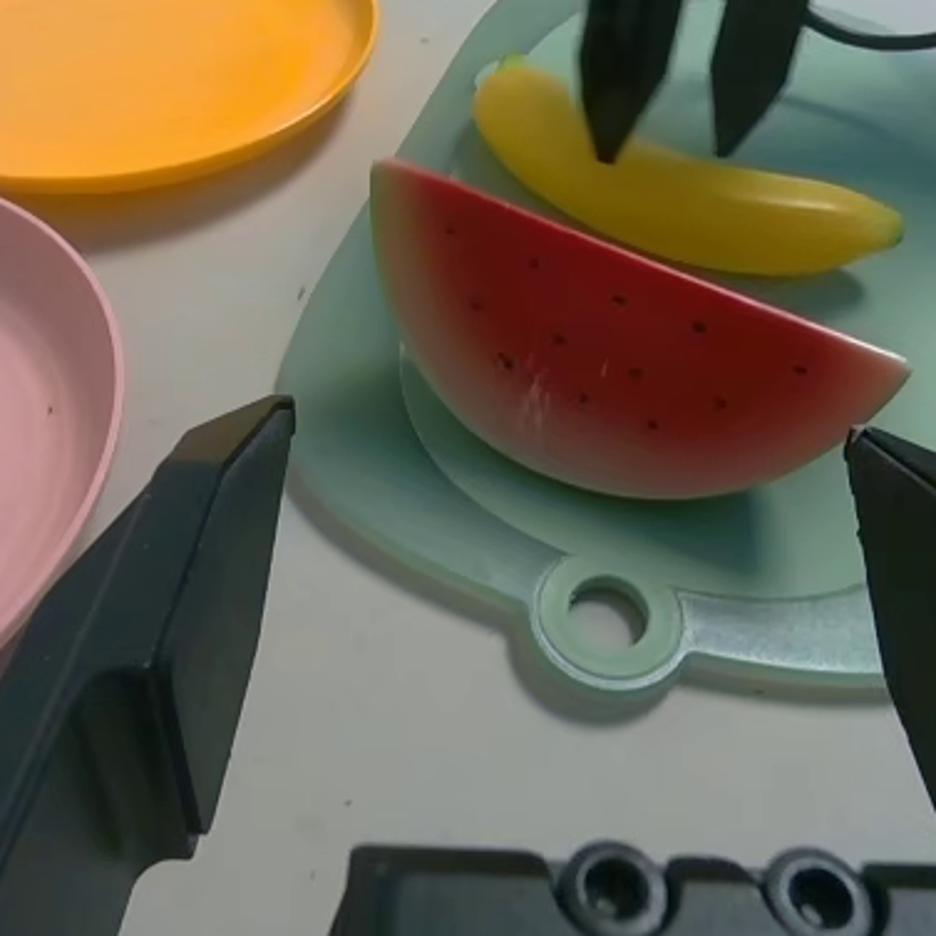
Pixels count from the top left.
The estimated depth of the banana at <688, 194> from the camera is 27.5 centimetres.
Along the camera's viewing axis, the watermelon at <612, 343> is 20.8 centimetres out.
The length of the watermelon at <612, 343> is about 10.1 centimetres.
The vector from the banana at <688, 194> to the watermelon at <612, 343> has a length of 8.6 centimetres.
